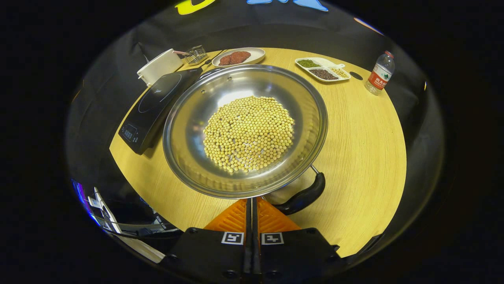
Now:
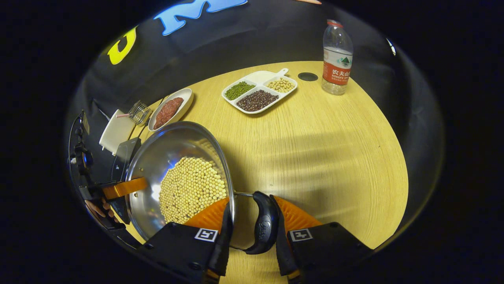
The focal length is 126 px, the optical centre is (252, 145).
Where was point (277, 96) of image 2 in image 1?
[337, 77]
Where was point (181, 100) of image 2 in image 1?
[249, 54]
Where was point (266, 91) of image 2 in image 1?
[329, 72]
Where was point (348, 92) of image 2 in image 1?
[381, 96]
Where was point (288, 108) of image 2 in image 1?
[343, 87]
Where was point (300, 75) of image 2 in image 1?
[350, 73]
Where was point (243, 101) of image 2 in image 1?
[313, 71]
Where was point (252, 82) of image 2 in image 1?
[318, 63]
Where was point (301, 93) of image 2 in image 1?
[351, 83]
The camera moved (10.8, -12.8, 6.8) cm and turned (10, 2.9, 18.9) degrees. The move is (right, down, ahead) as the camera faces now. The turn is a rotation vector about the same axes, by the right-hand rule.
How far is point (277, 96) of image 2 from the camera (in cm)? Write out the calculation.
In image 1: (337, 77)
Lens distortion: too large to triangulate
Depth by eye ≈ 25.0 cm
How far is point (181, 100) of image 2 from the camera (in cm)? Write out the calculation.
In image 1: (249, 54)
Lens distortion: too large to triangulate
Depth by eye ≈ 38.7 cm
